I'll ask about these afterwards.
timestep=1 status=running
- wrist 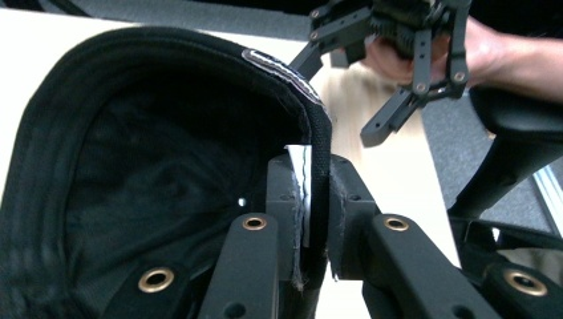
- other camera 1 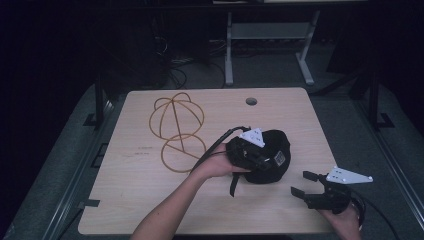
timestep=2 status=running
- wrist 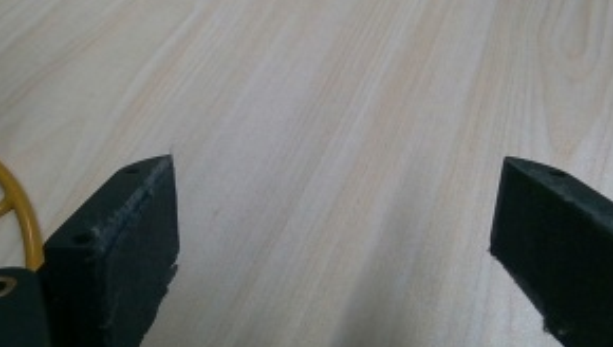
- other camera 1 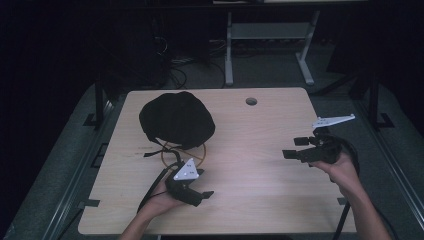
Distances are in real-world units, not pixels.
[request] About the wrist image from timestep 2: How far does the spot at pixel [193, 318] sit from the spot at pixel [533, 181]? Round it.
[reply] Around 10 centimeters, point to point.
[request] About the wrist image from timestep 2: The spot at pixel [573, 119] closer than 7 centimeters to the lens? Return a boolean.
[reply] False
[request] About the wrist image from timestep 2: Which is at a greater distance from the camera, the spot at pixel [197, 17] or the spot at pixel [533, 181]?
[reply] The spot at pixel [197, 17], I'd say.
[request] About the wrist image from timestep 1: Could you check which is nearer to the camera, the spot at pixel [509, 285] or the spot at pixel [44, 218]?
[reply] That would be the spot at pixel [509, 285].
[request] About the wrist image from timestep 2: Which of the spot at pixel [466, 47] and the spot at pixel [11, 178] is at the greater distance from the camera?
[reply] The spot at pixel [466, 47], it's more distant.
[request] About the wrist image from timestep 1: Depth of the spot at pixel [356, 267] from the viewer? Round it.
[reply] Depth: 8 centimeters.
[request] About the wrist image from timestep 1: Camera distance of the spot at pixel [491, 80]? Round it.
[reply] The camera is 27 centimeters from the spot at pixel [491, 80].
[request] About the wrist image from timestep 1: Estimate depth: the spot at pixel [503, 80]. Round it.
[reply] Approximately 28 centimeters.
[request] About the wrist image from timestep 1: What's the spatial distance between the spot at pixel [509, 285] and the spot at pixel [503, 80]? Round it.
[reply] Around 30 centimeters.
